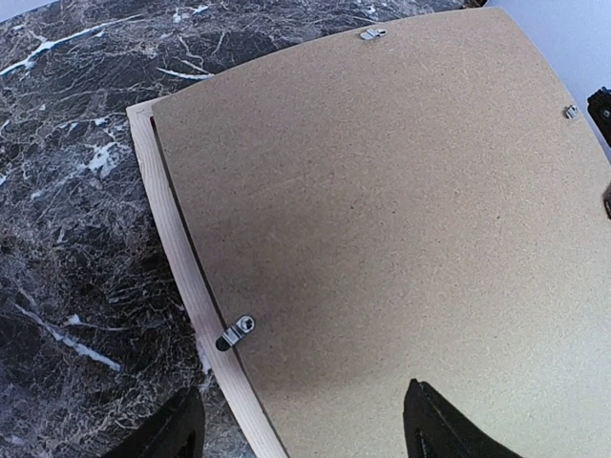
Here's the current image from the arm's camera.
- How much should the hand move in the plane perpendicular to the gripper's axis to point right at the backing board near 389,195?
[a] 45mm to the left and 36mm up
[b] 45mm to the right and 36mm down
[c] 45mm to the right and 36mm up
[d] 45mm to the left and 36mm down
- c
- how far the small metal clip near 242,328 from gripper fingers
[a] 143mm
[b] 31mm
[c] 67mm
[d] 15mm
- c
- Measured only along the gripper's pointing direction, how far away from the fingertips is the backing board?
[a] 69mm
[b] 99mm
- b
